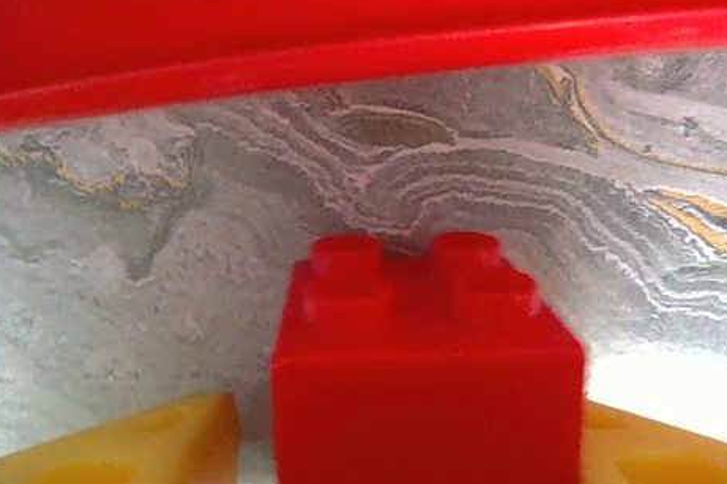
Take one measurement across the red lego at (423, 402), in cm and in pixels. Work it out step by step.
Actual size ≈ 3.1 cm
Edges: (273, 402), (582, 402)
Apparent size = 582 - 273 = 309 px
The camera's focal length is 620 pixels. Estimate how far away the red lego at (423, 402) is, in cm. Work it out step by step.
Distance = focal length × actual size / apparent size = 620 × 3.1 / 309 = 6.2 cm
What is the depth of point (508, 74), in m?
0.087
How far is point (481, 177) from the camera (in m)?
0.089
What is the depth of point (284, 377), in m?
0.060
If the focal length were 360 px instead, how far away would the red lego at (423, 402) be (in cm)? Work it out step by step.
Distance = focal length × actual size / apparent size = 360 × 3.1 / 309 = 3.6 cm
